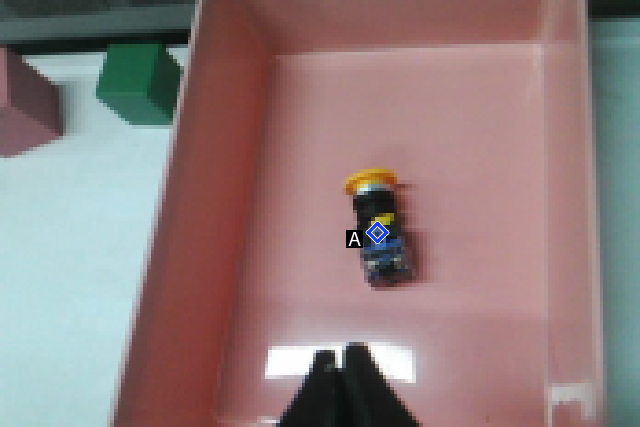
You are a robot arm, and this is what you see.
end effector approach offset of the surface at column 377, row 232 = 8 in
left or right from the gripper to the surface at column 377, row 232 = right
